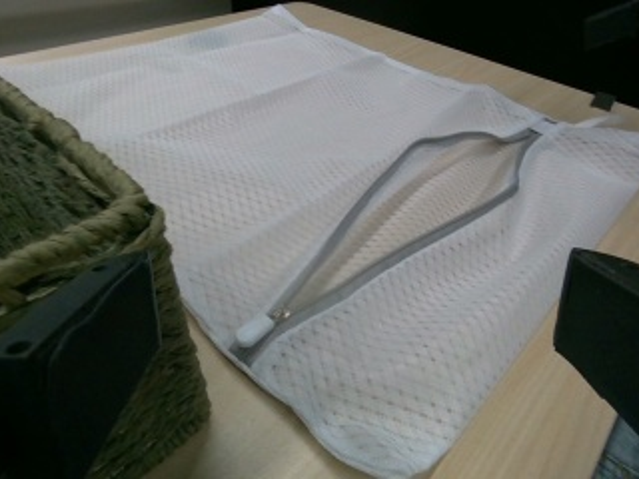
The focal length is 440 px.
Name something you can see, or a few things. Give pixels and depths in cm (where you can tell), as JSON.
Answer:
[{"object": "white mesh bag", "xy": [308, 128]}, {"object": "green woven basket", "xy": [46, 240], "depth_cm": 8.9}]

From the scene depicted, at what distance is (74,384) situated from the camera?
0.199 ft

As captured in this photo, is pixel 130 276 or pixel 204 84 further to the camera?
pixel 204 84

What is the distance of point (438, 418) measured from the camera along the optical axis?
19.4 cm

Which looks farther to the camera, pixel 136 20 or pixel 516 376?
pixel 136 20

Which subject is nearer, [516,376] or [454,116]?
[516,376]

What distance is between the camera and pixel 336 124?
0.392m

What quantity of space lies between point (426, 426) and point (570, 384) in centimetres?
8.1

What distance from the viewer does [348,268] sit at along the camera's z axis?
0.847 feet

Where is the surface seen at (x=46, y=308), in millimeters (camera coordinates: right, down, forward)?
(-42, 11, 65)

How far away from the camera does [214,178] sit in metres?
0.313

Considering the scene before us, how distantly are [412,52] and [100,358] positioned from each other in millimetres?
571

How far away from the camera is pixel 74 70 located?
43.1 cm

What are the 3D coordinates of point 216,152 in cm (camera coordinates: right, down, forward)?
(-8.1, -6.8, 34.0)

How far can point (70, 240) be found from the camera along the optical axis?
0.088m

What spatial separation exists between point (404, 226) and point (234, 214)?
11.3cm

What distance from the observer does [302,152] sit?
35.2 cm

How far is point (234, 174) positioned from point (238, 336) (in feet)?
0.486
